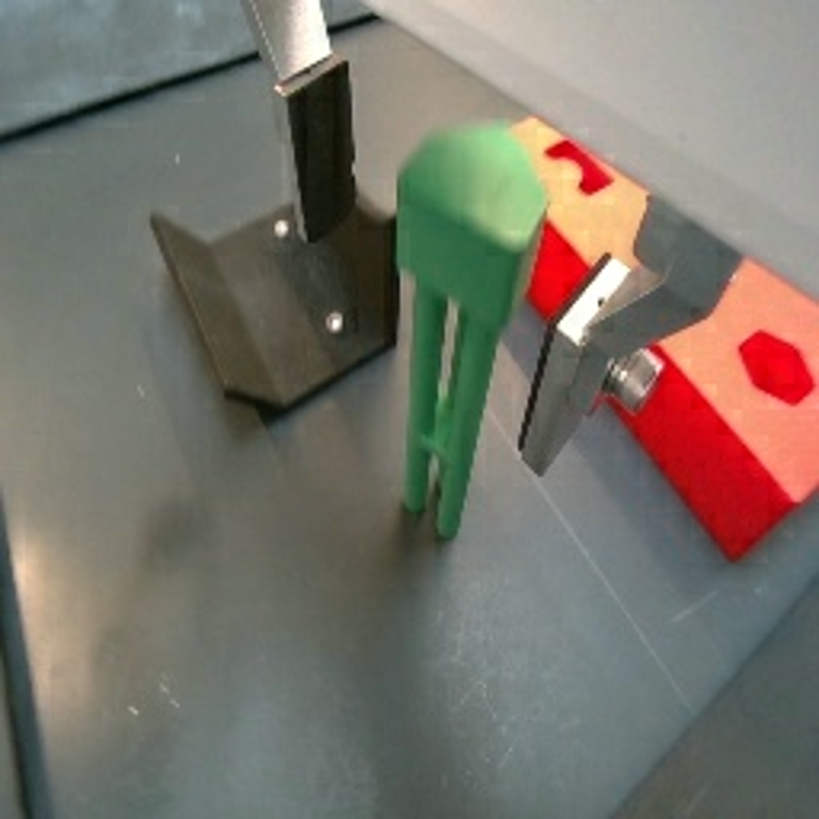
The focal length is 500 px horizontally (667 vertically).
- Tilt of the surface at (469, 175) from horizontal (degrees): 7
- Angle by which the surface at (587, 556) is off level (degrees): 0
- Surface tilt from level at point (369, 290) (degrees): 89
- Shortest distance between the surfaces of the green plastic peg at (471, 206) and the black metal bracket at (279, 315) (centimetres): 6.6
